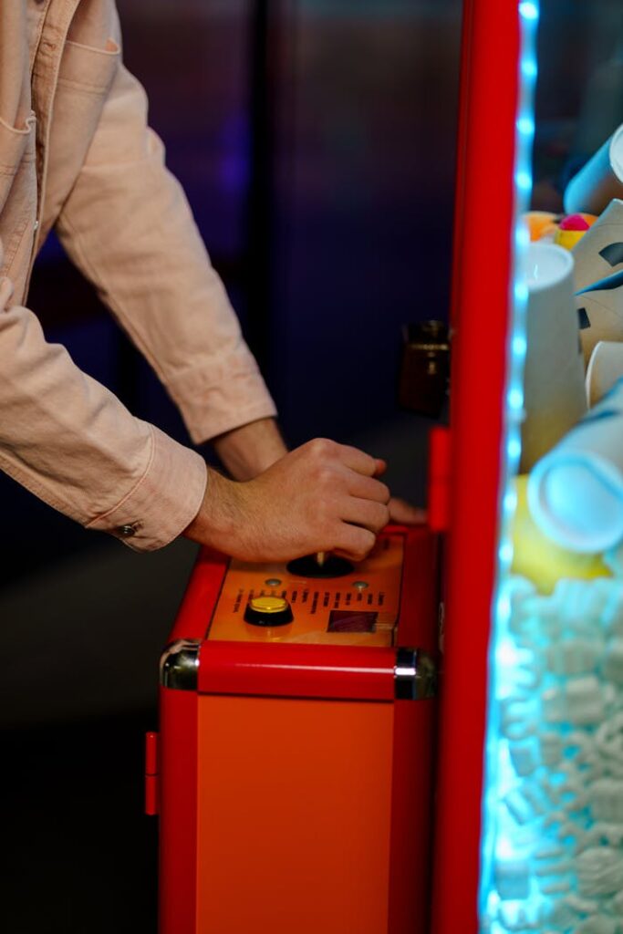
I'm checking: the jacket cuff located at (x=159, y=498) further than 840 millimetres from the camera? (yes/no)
Yes.

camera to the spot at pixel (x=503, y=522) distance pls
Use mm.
1470 millimetres.

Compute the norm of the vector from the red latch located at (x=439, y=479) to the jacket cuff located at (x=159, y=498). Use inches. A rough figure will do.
16 inches.

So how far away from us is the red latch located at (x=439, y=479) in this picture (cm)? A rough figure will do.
149 centimetres.

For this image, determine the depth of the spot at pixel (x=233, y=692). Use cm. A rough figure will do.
170 centimetres.

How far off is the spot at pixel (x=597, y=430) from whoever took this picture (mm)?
1501 millimetres.

